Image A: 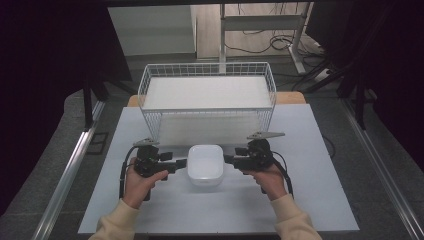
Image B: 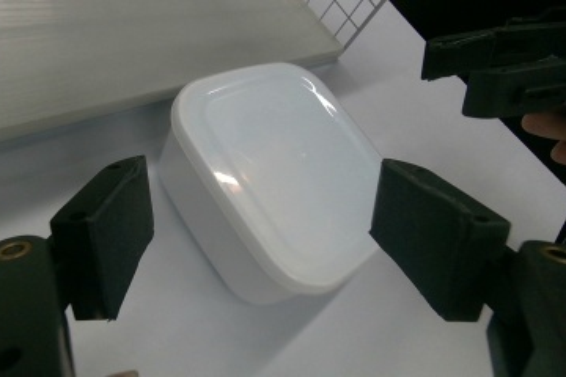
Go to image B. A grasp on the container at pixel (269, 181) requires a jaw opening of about 12 cm.
